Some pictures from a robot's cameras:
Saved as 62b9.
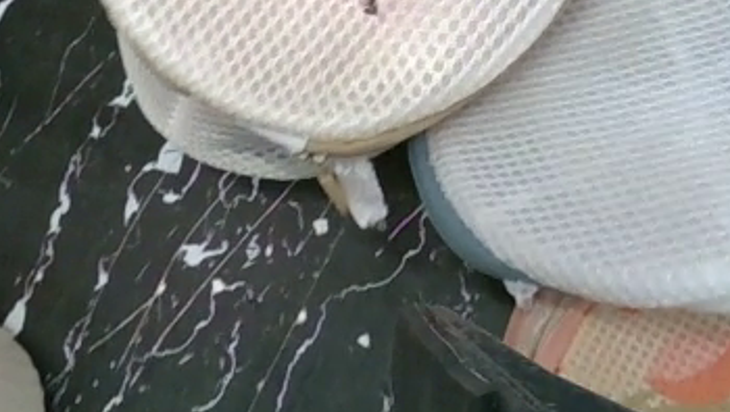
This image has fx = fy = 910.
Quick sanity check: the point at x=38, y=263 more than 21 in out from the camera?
no
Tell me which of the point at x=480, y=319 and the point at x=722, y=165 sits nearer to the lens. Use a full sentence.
Between the point at x=722, y=165 and the point at x=480, y=319, the nearer to the camera turns out to be the point at x=722, y=165.
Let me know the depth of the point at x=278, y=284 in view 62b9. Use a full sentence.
Seen from the camera, the point at x=278, y=284 in view 62b9 lies at a depth of 13.9 in.
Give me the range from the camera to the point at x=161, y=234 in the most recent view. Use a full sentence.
The camera is separated from the point at x=161, y=234 in the most recent view by 14.9 in.
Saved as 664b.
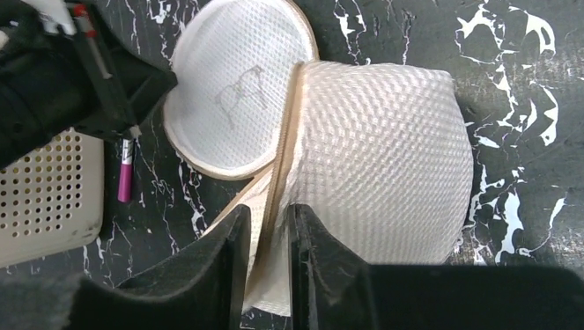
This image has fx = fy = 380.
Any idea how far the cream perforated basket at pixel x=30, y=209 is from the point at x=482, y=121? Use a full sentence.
As the crow flies, the cream perforated basket at pixel x=30, y=209 to the point at x=482, y=121 is 15.9 in.
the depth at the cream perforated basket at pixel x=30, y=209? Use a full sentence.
The cream perforated basket at pixel x=30, y=209 is at a depth of 14.5 in.
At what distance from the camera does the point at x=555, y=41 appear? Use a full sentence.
Judging by eye, the point at x=555, y=41 is 8.7 in from the camera.
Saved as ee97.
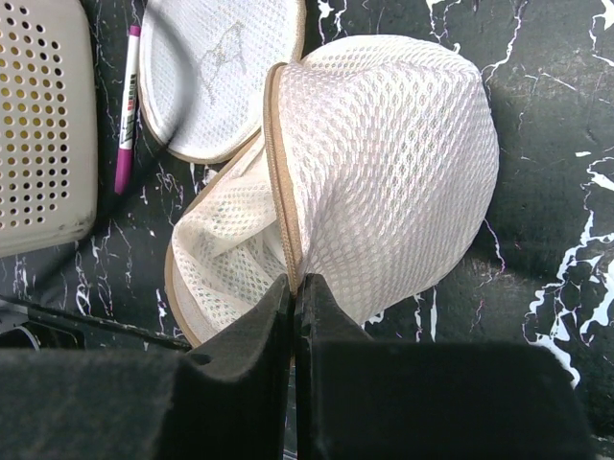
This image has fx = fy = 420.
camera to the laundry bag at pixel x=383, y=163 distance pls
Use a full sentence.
The laundry bag at pixel x=383, y=163 lies at roughly 5.8 in from the camera.
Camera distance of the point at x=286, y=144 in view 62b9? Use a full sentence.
The photo places the point at x=286, y=144 in view 62b9 at a depth of 11.3 in.
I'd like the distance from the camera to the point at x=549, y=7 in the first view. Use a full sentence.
The point at x=549, y=7 in the first view appears at a camera distance of 11.0 in.
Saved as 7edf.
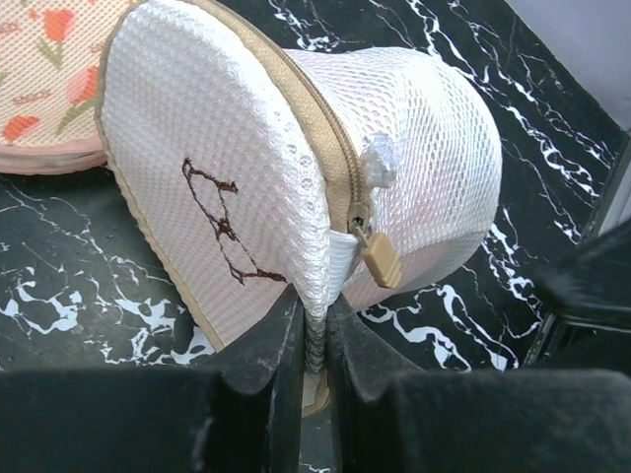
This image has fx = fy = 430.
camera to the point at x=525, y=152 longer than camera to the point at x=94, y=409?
yes
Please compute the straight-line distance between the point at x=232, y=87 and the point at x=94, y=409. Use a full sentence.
The Euclidean distance from the point at x=232, y=87 to the point at x=94, y=409 measures 3.8 in.
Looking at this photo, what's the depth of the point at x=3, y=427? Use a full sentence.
The estimated depth of the point at x=3, y=427 from the camera is 1.2 in.
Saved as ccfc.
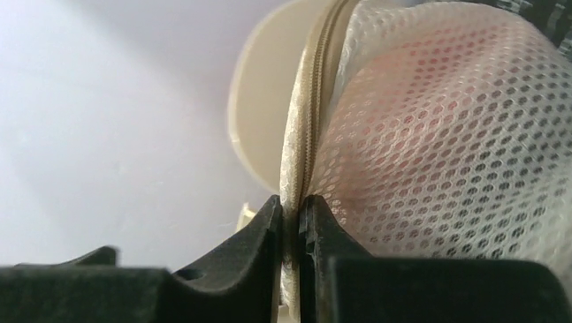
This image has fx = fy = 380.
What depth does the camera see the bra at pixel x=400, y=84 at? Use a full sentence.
The camera depth at the bra at pixel x=400, y=84 is 6.6 in.
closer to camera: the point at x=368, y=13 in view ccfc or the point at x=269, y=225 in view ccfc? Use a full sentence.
Of the point at x=368, y=13 in view ccfc and the point at x=269, y=225 in view ccfc, nearest the camera position is the point at x=269, y=225 in view ccfc.
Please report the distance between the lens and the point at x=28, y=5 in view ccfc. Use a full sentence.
The camera sees the point at x=28, y=5 in view ccfc at a depth of 24.0 in.
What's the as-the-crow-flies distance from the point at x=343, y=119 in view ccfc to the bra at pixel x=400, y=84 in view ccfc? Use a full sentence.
The point at x=343, y=119 in view ccfc and the bra at pixel x=400, y=84 in view ccfc are 1.2 in apart.
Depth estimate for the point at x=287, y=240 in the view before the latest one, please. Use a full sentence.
The photo places the point at x=287, y=240 in the view before the latest one at a depth of 4.7 in.
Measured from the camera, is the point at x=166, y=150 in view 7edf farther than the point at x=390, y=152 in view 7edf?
yes
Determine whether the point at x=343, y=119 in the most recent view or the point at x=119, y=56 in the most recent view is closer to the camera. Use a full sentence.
Checking the point at x=343, y=119 in the most recent view against the point at x=119, y=56 in the most recent view, the one with less depth is the point at x=343, y=119 in the most recent view.
